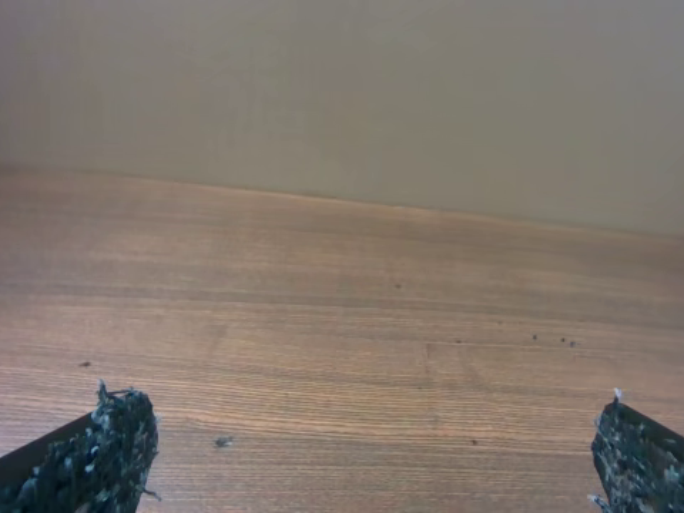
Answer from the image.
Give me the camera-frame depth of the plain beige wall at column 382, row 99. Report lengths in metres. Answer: From the lens, the plain beige wall at column 382, row 99 is about 0.560 metres away.
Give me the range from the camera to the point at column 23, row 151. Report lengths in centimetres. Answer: The camera is separated from the point at column 23, row 151 by 61.3 centimetres.
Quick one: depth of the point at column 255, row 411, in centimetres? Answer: The camera sees the point at column 255, row 411 at a depth of 30.9 centimetres.
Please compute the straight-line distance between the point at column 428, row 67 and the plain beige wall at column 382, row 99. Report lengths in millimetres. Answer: The Euclidean distance from the point at column 428, row 67 to the plain beige wall at column 382, row 99 measures 65 millimetres.
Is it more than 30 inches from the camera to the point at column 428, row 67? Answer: nope
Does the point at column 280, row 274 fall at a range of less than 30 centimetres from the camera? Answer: nope
